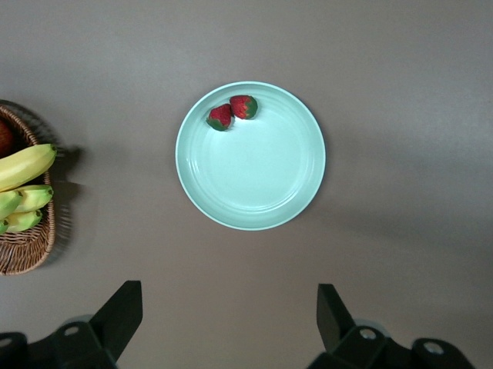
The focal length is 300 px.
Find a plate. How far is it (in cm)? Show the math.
Position in the image: (252, 174)
Edge pixels: (176, 156), (325, 156)
Size in the image = 325 − 176 = 149 px
Actual size ≈ 19.8 cm
Depth = focal length × actual size ÷ size in the image = 300 × 19.8 ÷ 149 = 39.9 cm
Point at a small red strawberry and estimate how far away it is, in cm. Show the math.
Position in the image: (243, 104)
Edge pixels: (231, 107), (257, 107)
Size in the image = 257 − 231 = 26 px
Actual size ≈ 3.3 cm
Depth = focal length × actual size ÷ size in the image = 300 × 3.3 ÷ 26 = 38.1 cm
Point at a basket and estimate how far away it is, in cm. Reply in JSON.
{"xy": [25, 250], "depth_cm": 49.0}
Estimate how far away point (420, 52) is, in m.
0.360
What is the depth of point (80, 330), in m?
0.104
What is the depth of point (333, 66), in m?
0.375
